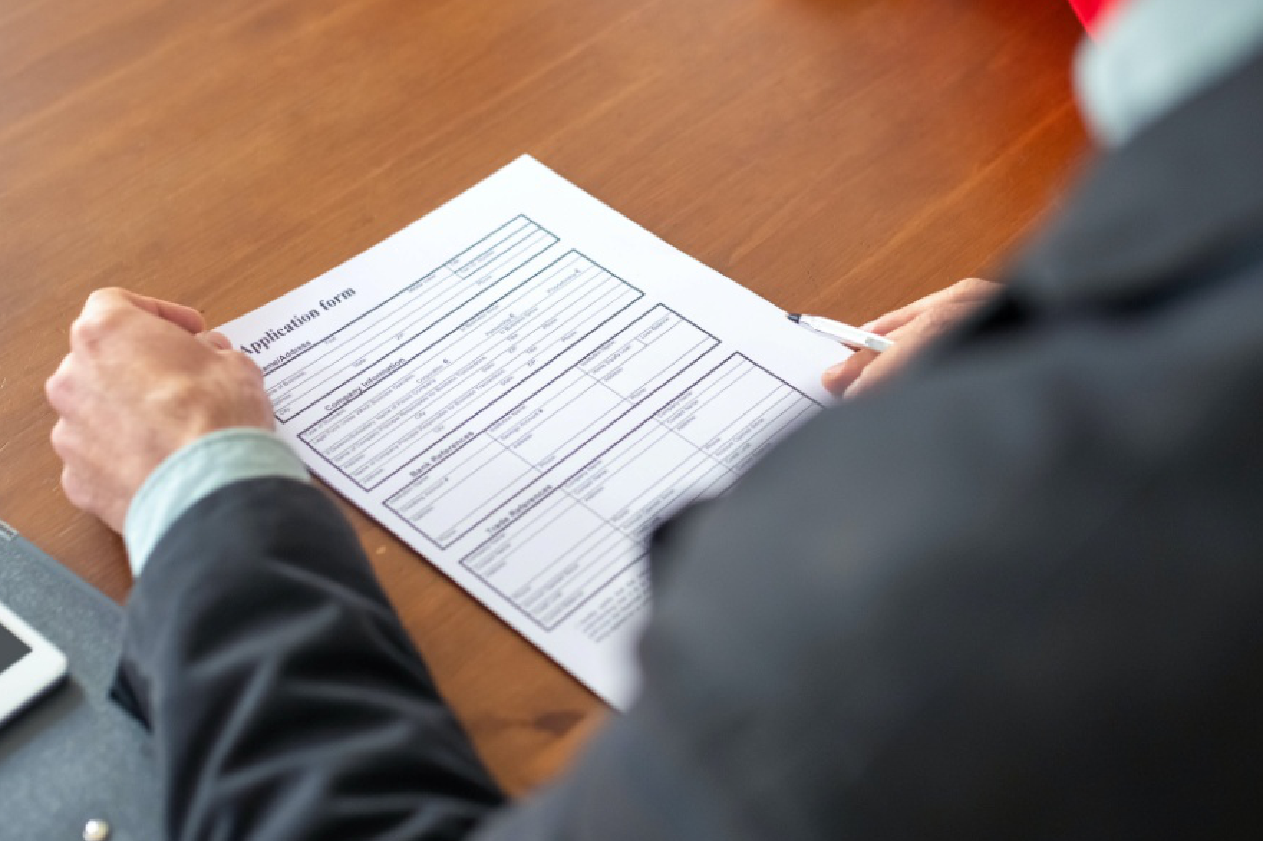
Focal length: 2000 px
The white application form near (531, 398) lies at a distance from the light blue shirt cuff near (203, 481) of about 17.9 cm.
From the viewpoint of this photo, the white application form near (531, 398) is 98.8 cm away.
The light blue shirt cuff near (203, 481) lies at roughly 88.1 cm from the camera.
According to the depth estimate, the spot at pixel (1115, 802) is 55.6 cm from the camera.
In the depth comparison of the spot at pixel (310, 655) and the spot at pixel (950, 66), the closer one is the spot at pixel (310, 655).
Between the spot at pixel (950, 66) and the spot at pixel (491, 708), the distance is 52.7 cm.
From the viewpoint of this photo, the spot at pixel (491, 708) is 87.4 cm away.
